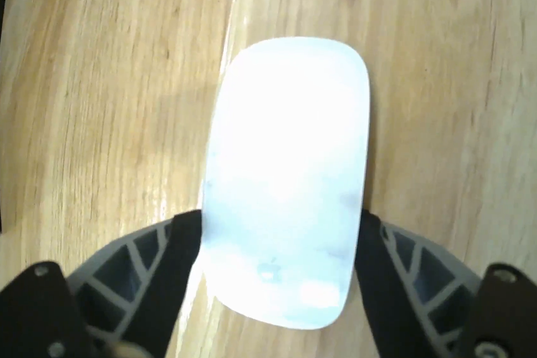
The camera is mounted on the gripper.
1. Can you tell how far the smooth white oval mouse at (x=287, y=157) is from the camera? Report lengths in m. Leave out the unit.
0.099
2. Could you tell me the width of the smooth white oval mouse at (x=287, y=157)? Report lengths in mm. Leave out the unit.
52
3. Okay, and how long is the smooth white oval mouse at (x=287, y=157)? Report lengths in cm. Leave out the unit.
10.6
